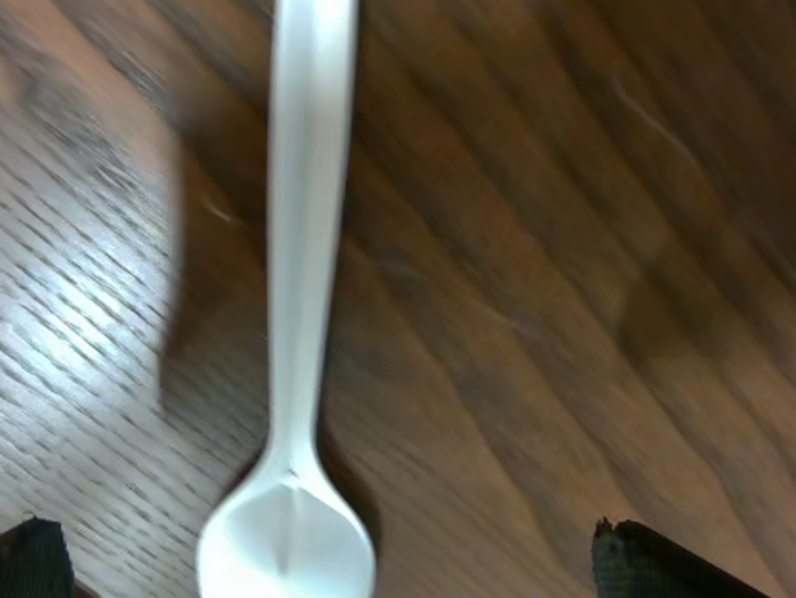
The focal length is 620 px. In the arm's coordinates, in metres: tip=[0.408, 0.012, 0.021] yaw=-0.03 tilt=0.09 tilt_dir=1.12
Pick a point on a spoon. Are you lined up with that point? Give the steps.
Spoon: pixel (285, 545)
Going straight down, the gripper lands at: (315, 449)
Offset right in the picture: about -0.006 m
Offset up in the picture: about -0.023 m
Picture right, in the arm's axes = (cos(yaw), sin(yaw)) = (cos(-0.03), sin(-0.03)) = (1.000, -0.030)
Picture up, in the arm's axes = (-sin(yaw), cos(yaw)) = (0.030, 1.000)
Move = offset right * picture right + offset up * picture up = -0.006 * (1.000, -0.030) + (-0.023) * (0.030, 1.000) = (-0.007, -0.023) m
New position = tip + move = (0.408, 0.012) + (-0.007, -0.023) = (0.401, -0.011) m
Length of the move = sqrt((-0.007)^2 + (-0.023)^2) = 0.024 m
Lined up (within 0.02 m)? 0.024 >= 0.02, so no
